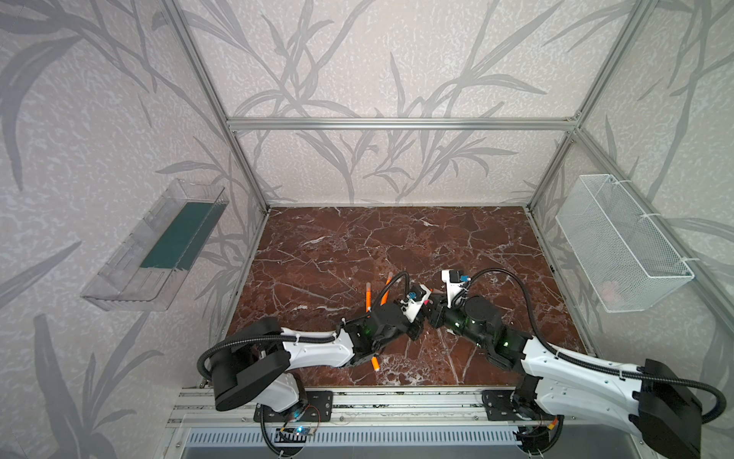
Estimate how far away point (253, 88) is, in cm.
89.0
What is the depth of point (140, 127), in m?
0.656
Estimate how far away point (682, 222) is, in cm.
65.3
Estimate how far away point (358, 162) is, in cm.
111.4
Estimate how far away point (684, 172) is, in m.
0.650
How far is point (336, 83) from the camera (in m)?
0.888
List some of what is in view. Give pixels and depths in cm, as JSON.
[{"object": "green circuit board", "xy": [300, 430], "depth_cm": 71.8}, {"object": "aluminium front rail", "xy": [353, 409], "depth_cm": 76.1}, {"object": "white wire mesh basket", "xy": [631, 267], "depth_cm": 63.5}]
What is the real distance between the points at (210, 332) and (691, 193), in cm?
134.6
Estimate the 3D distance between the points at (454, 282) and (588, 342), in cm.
57.7
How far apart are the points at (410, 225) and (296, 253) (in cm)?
46.9
